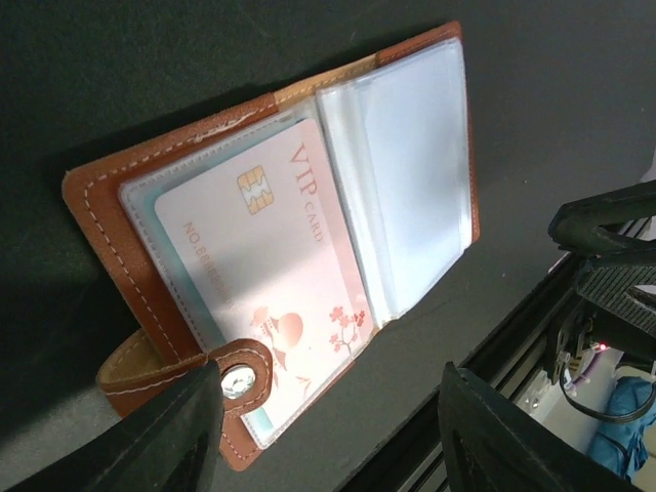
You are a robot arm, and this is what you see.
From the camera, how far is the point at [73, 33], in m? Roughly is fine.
0.08 m

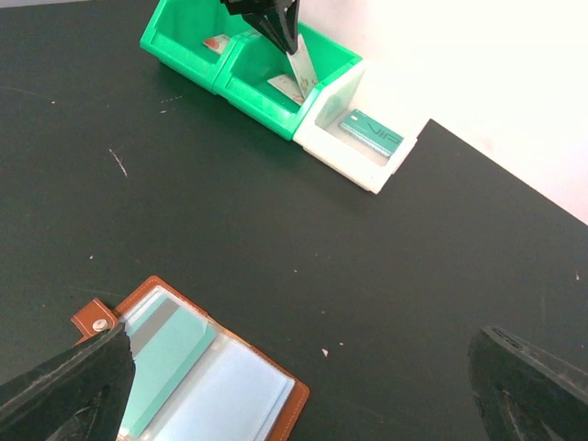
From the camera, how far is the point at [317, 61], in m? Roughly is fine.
0.54 m

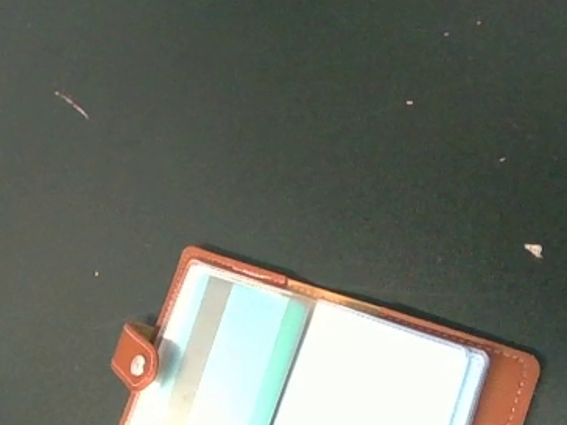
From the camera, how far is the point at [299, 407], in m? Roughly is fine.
0.23 m

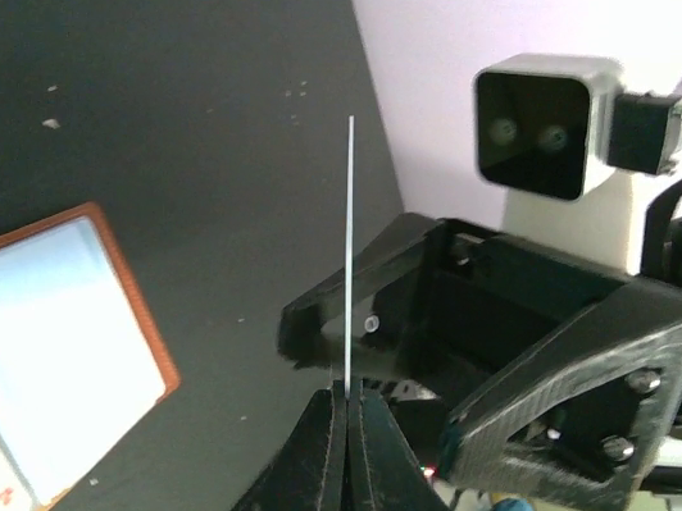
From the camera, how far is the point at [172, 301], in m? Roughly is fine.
0.28 m

